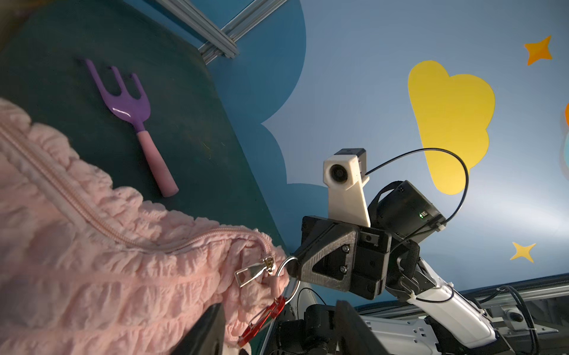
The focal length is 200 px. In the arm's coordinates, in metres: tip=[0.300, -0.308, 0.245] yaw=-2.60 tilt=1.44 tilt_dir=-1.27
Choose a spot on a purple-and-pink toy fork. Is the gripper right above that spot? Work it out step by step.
Purple-and-pink toy fork: pixel (129, 109)
Spot straight below the gripper: (152, 335)
Offset right in the picture ≈ -0.102 m
Offset up in the picture ≈ 0.265 m
Picture right, in the arm's axes = (cos(yaw), sin(yaw)) = (cos(-2.60), sin(-2.60)) = (-0.857, -0.516)
Picture up, in the arm's axes = (-sin(yaw), cos(yaw)) = (0.516, -0.857)
Move = offset right × picture right + offset up × picture up = -0.102 × (-0.857, -0.516) + 0.265 × (0.516, -0.857) = (0.224, -0.174) m
Goal = tip + move = (0.300, -0.308) + (0.224, -0.174) = (0.524, -0.482) m
Distance to move = √(0.224² + (-0.174)²) = 0.284 m
Lined up (within 0.02 m)? 0.284 ≥ 0.02, so no
